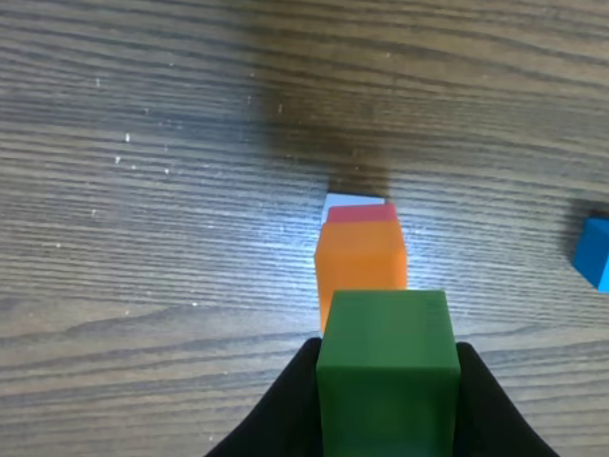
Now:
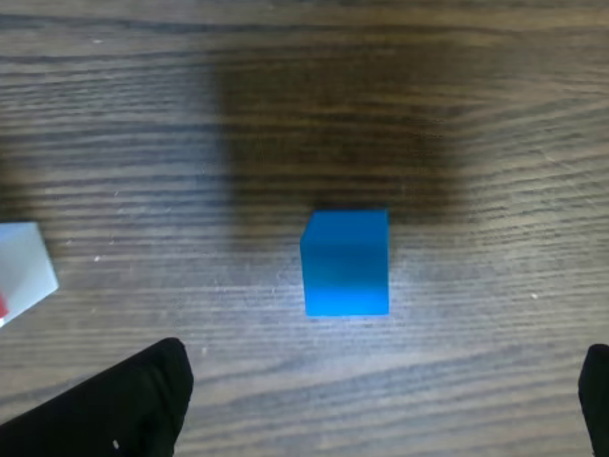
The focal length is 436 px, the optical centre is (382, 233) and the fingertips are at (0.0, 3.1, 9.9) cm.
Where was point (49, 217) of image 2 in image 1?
[396, 196]
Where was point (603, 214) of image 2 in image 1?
out of view
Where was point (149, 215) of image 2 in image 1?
[469, 204]
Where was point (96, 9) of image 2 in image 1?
[494, 56]
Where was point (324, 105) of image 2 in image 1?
out of view
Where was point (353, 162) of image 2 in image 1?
out of view
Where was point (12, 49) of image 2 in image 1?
[424, 73]
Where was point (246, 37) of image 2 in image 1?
[587, 91]
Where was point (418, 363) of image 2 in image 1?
out of view
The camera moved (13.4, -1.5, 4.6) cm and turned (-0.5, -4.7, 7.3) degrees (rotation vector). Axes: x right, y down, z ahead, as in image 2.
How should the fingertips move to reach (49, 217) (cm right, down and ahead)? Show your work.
Same point in image 1: (396, 196)
Lens distortion: small
Without the rotation = (396, 196) rotated by (0.5, 4.7, -7.3) degrees = (427, 188)
Shift in x = 427 - 49 = 378 px
Pixels from centre = 427 - 382 = 45 px
Depth = (focal length * move right - pixels from centre * move ahead) / shift = (436 * 13.4 - 45 * 4.6) / 378 = (5842.4 - 207) / 378 = 5635.4 / 378 = 14.9 cm
Right of the camera = (x - centre x) * depth / focal length = (49 - 382) * 14.9 / 436 = -11.4 cm
Down from the camera = (y - centre y) * depth / focal length = (217 - 233) * 14.9 / 436 = -0.5 cm
From the fingertips = (right, down, depth) - fingertips = (-11.4, -0.5, 14.9) - (0.0, 3.1, 9.9) = (-11.4, -3.6, 5.0) cm
Between the fingers? no
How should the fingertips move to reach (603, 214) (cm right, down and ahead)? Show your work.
Same point in image 1: out of view, so can't triangulate
Estimated depth: about 15.0 cm
Right of the camera = (x - centre x) * depth / focal length = (603 - 382) * 15.0 / 436 = 7.6 cm
Down from the camera = (y - centre y) * depth / focal length = (214 - 233) * 15.0 / 436 = -0.7 cm
From the fingertips = (right, down, depth) - fingertips = (7.6, -0.7, 15.0) - (0.0, 3.1, 9.9) = (7.6, -3.8, 5.1) cm
Between the fingers? no
